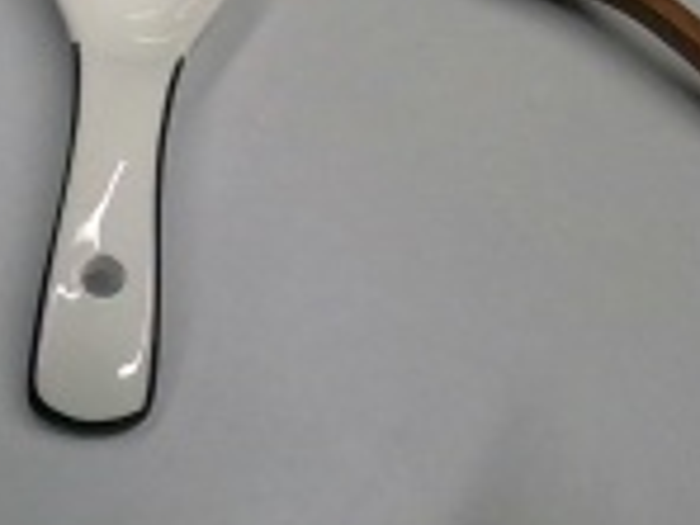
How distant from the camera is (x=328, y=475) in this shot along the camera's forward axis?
0.142 meters

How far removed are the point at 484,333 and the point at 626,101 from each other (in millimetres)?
72

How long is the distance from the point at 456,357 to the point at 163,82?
0.211 ft

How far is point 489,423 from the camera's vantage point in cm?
15.4

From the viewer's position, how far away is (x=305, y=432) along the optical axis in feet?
0.477

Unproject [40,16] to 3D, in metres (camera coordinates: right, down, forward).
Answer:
(-0.058, -0.046, 0.190)

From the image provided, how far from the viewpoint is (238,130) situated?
0.183 m

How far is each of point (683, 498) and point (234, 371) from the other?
67 millimetres

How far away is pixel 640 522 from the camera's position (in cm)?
14.9

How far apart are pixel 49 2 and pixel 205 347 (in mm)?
84

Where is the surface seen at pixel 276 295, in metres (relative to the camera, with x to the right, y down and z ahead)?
(-0.012, 0.005, 0.160)

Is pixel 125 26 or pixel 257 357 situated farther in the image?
pixel 125 26

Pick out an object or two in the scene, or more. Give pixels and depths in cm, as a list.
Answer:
- white ceramic spoon [120, 73]: 16.5 cm

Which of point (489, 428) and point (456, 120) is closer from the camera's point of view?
point (489, 428)

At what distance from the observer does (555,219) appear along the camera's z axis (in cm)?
18.6

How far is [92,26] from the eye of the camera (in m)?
0.173

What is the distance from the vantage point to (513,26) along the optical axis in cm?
22.1
